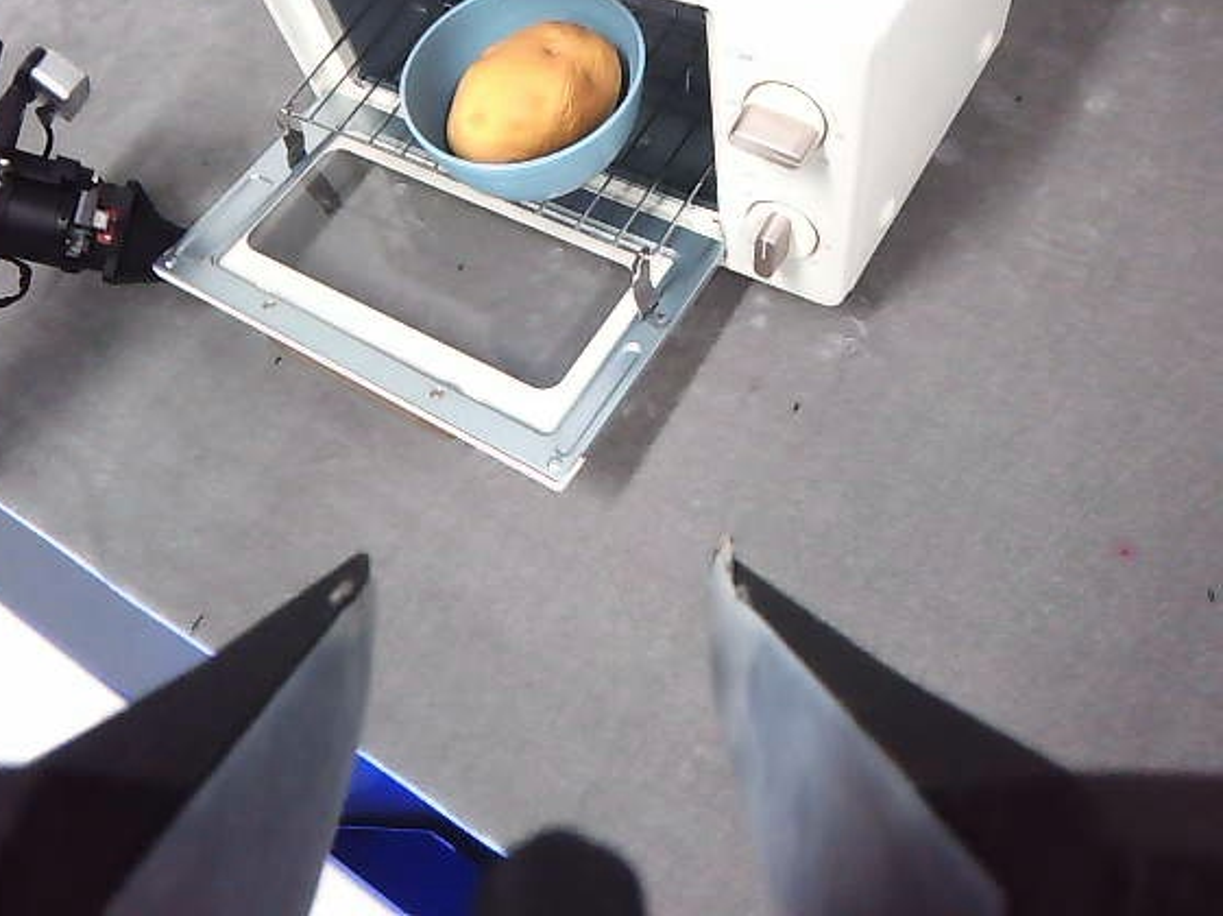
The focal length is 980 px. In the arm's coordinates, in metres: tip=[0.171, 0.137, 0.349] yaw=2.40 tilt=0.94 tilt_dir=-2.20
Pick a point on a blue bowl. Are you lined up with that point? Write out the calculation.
Blue bowl: pixel (454, 42)
Where the gripper would land if lowered vertically: (652, 873)
Offset right in the picture ≈ -0.075 m
Offset up in the picture ≈ 0.366 m
Picture right, in the arm's axes = (cos(yaw), sin(yaw)) = (cos(2.40), sin(2.40)) = (-0.737, 0.675)
Picture up, in the arm's axes = (-sin(yaw), cos(yaw)) = (-0.675, -0.737)
Move = offset right × picture right + offset up × picture up = -0.075 × (-0.737, 0.675) + 0.366 × (-0.675, -0.737) = (-0.192, -0.320) m
New position = tip + move = (0.171, 0.137) + (-0.192, -0.320) = (-0.021, -0.183) m
Distance to move = √((-0.192)² + (-0.320)²) = 0.373 m
Lined up (within 0.02 m)? 0.373 ≥ 0.02, so no
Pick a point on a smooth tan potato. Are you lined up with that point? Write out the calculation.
Smooth tan potato: pixel (548, 81)
Where the gripper would land if lowered vertically: (652, 873)
Offset right in the picture ≈ -0.025 m
Offset up in the picture ≈ 0.316 m
Picture right, in the arm's axes = (cos(yaw), sin(yaw)) = (cos(2.40), sin(2.40)) = (-0.737, 0.675)
Picture up, in the arm's axes = (-sin(yaw), cos(yaw)) = (-0.675, -0.737)
Move = offset right × picture right + offset up × picture up = -0.025 × (-0.737, 0.675) + 0.316 × (-0.675, -0.737) = (-0.195, -0.250) m
New position = tip + move = (0.171, 0.137) + (-0.195, -0.250) = (-0.024, -0.113) m
Distance to move = √((-0.195)² + (-0.250)²) = 0.317 m
Lined up (within 0.02 m)? 0.317 ≥ 0.02, so no
